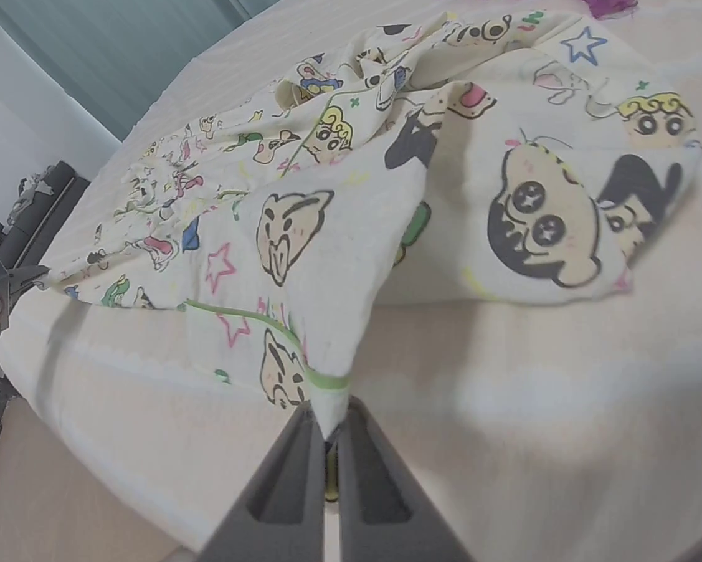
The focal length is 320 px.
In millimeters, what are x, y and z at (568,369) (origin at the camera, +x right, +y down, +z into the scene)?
(70, 30, 94)

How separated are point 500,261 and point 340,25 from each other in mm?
450

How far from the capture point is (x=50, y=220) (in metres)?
1.611

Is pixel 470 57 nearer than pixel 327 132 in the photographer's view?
Yes

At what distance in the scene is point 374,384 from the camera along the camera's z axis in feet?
0.399

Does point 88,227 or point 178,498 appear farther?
point 88,227

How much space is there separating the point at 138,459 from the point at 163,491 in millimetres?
33

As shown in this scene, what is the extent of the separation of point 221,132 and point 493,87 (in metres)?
0.297

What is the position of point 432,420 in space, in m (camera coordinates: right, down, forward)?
(0.028, 0.048, 0.106)

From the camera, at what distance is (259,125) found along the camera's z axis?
0.283 meters

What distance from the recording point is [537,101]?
0.149 meters

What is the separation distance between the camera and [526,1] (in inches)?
8.16

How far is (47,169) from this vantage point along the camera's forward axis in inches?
65.09

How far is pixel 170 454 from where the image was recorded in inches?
5.95

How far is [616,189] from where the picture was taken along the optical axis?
0.091 meters

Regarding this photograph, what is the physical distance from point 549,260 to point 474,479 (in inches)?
2.90

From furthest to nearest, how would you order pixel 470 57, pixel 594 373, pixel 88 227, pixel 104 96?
pixel 104 96 → pixel 88 227 → pixel 470 57 → pixel 594 373

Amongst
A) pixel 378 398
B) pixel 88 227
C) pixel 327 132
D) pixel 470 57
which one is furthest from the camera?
pixel 88 227

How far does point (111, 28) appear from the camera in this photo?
120.0cm

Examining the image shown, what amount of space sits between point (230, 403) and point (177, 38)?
6.527ft

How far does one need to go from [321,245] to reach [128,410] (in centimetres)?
19.2

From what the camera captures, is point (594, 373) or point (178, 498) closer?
point (594, 373)

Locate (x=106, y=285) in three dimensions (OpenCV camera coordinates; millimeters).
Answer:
(-249, 12, 277)
